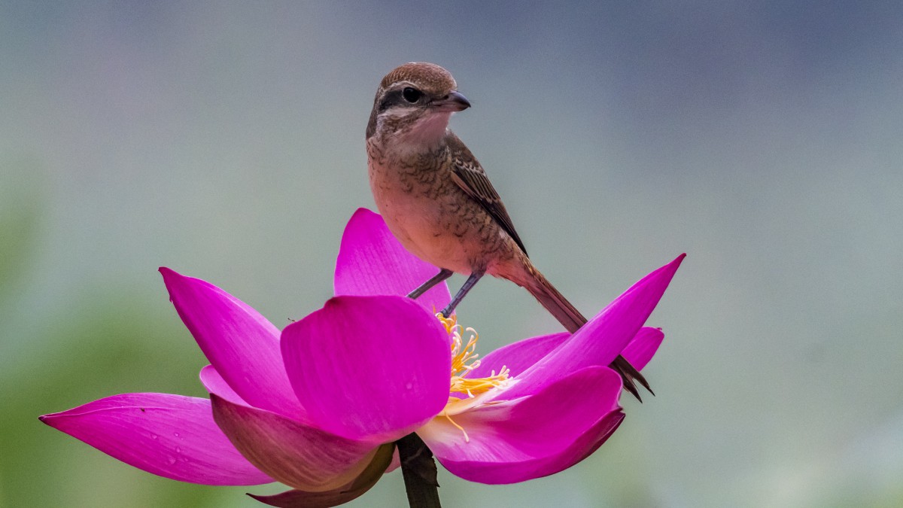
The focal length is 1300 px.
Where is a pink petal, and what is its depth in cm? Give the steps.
Pixel: (159, 436)
Endpoints: (41, 417), (272, 480)
Size in the image = √((272 − 41)² + (480 − 417)²) = 239 px
Physical size ≈ 8.5 cm
Depth = focal length × physical size / size in the image = 1300 × 8.5 / 239 = 46.2 cm
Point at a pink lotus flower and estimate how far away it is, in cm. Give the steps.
Pixel: (370, 386)
Endpoints: (41, 418), (655, 350)
Size in the image = √((655 − 41)² + (418 − 350)²) = 618 px
Physical size ≈ 21.7 cm
Depth = focal length × physical size / size in the image = 1300 × 21.7 / 618 = 45.6 cm
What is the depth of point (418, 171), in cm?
61.3
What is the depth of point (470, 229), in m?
0.617
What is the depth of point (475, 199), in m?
0.636
